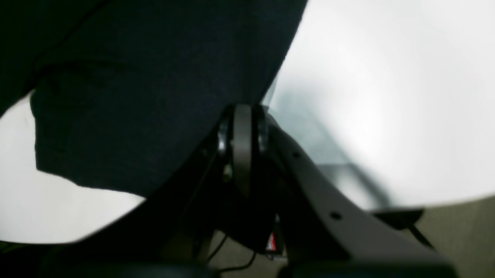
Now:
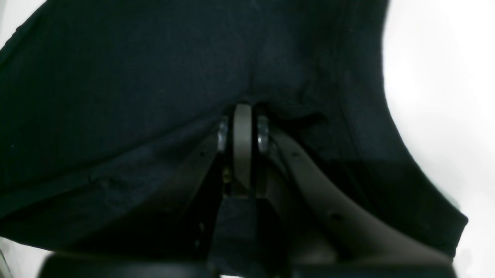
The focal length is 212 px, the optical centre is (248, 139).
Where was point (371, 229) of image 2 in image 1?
on the gripper
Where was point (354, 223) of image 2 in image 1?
on the gripper
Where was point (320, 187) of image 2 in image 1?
on the gripper
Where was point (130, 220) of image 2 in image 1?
on the gripper
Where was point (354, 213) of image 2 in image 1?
on the gripper
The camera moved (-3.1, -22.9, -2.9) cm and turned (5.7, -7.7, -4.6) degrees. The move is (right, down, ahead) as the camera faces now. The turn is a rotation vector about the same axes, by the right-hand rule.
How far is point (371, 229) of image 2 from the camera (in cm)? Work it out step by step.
Match in image 1: it moves with the camera, so can't triangulate
Depth: about 5.3 cm
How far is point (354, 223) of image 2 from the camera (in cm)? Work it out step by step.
Match in image 1: it moves with the camera, so can't triangulate
Depth: about 5.5 cm
